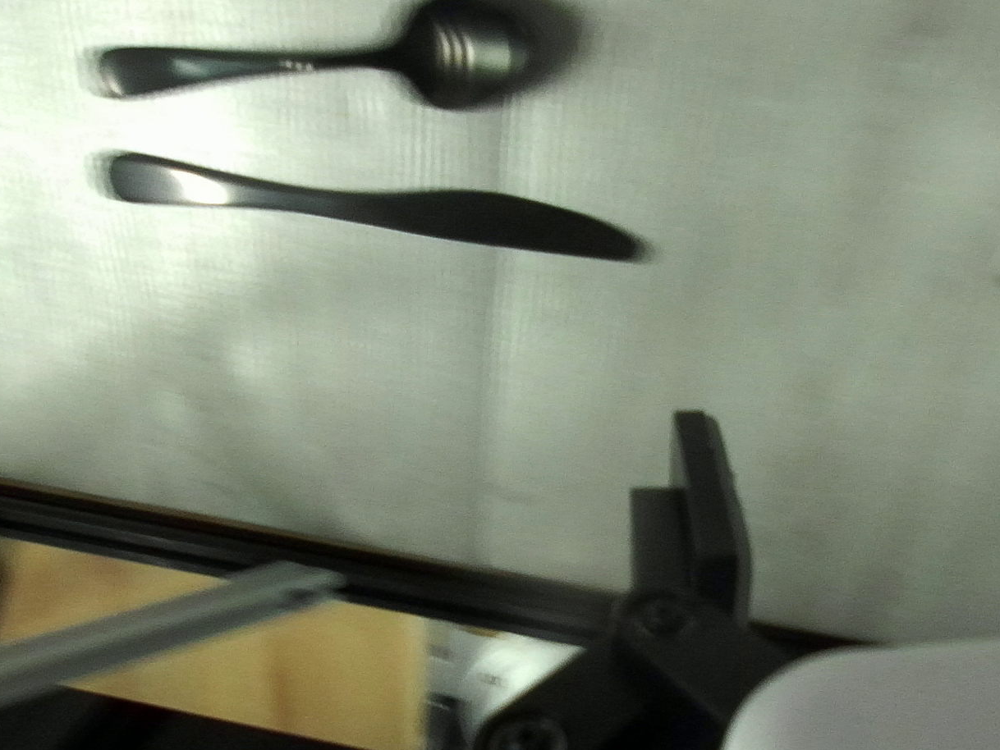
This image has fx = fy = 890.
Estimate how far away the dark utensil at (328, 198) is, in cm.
39.1
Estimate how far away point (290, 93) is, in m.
0.36
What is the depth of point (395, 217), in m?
0.37
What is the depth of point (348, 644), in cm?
50.4
